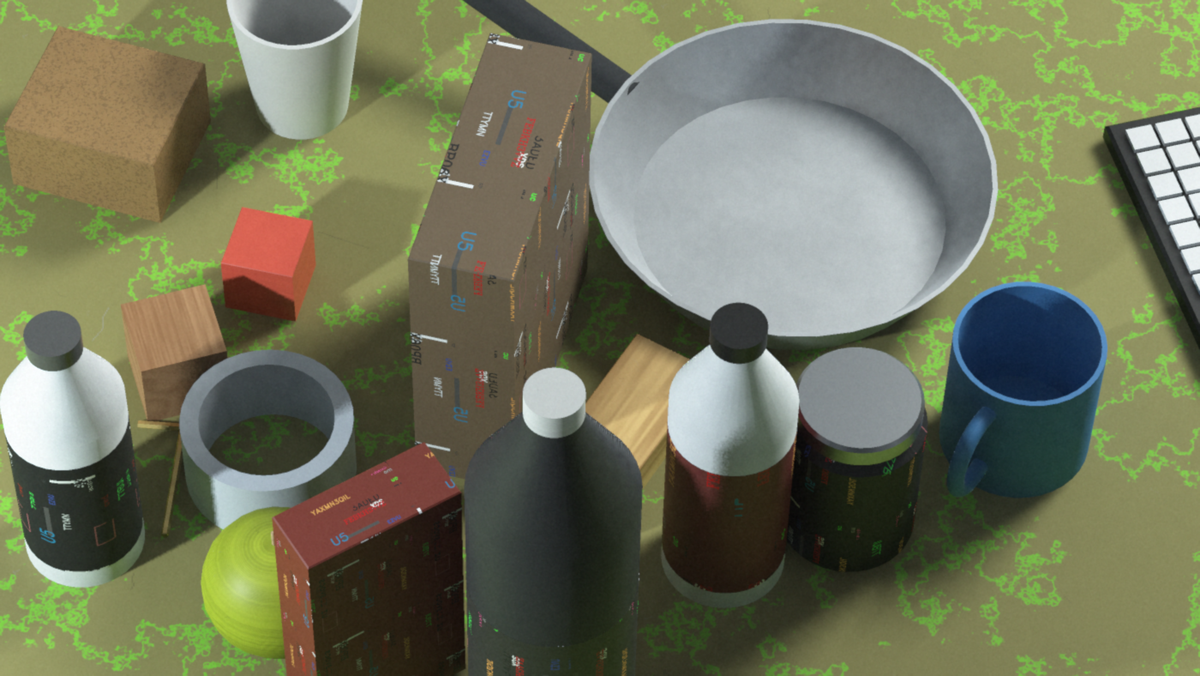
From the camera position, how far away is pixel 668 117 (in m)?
2.35

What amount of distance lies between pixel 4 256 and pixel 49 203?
0.150 feet

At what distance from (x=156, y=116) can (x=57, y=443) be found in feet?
1.00

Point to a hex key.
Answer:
[174, 472]

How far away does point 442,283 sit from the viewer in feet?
6.76

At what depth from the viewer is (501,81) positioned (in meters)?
2.12

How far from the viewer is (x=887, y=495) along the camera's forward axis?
2.11 meters

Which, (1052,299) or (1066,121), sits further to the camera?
(1066,121)

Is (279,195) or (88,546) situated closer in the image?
(88,546)

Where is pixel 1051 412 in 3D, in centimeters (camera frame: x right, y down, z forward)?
(24.8, 4.1, 213.6)

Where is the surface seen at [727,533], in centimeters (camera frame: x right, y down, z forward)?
(6.8, 10.5, 209.4)

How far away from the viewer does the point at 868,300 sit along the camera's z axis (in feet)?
7.47

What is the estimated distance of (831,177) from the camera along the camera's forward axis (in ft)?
7.66

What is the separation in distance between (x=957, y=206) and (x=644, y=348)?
220mm

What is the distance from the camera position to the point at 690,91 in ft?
7.72

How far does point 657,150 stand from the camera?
2344 millimetres

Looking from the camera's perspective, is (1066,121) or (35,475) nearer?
(35,475)

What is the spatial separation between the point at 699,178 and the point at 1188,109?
11.86 inches
